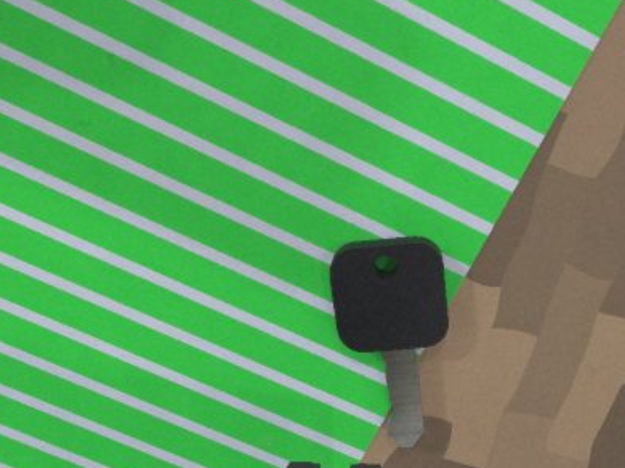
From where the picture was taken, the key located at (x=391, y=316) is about 11.0 cm away.
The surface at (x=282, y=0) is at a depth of 10.1 cm.
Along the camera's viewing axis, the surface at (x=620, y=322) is 10.9 cm out.
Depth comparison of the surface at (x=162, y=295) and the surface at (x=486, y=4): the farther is the surface at (x=162, y=295).
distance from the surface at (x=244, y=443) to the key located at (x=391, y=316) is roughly 3.9 cm
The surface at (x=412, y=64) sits 10.1 cm from the camera.
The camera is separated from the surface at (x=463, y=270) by 11.0 cm.
